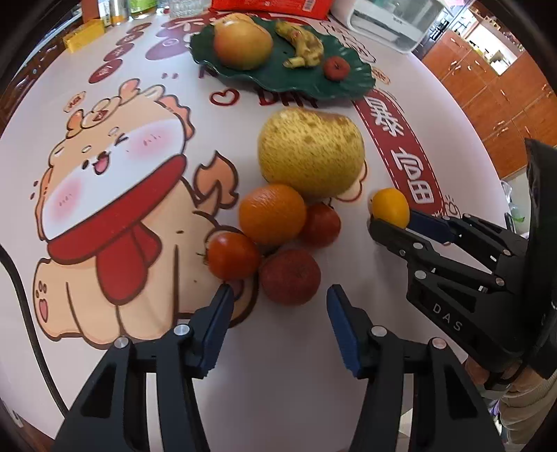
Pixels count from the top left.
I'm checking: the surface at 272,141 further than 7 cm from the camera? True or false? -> True.
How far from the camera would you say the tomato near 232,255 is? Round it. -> 11 cm.
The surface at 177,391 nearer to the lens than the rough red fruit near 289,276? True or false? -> True.
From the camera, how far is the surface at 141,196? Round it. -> 13 cm.
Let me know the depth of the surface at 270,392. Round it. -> 12 cm.
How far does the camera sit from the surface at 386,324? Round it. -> 15 cm.
